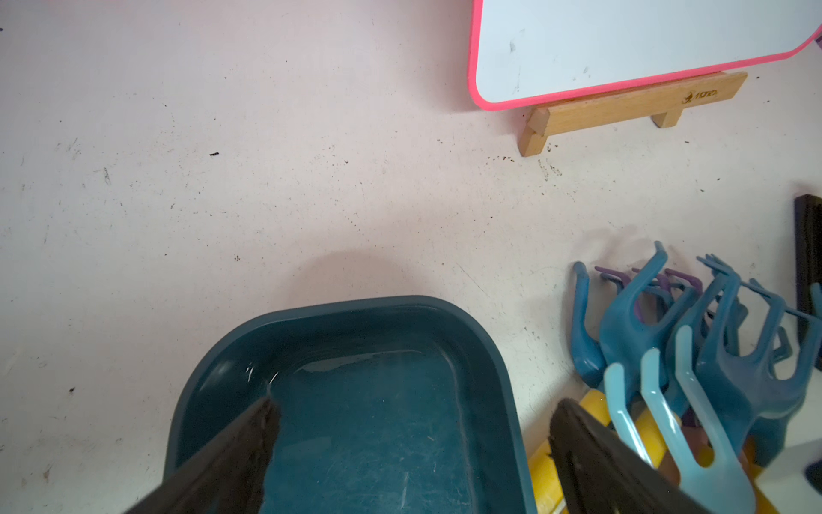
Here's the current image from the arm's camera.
- Which direction, up or down in its own view, must the hand go to point right at the yellow handle seen at column 540, row 463?
(A) down
(B) up
- A
- what's the forward distance to the yellow handle seen at column 540, row 463 from the fingertips along the gripper's axis
(A) 14 millimeters
(B) 8 millimeters
(C) 42 millimeters
(D) 24 millimeters
- C
- Give me the side offset to the yellow handle seen at column 540, row 463, measured from the fingertips.
(A) 81 millimeters to the left
(B) 81 millimeters to the right
- B
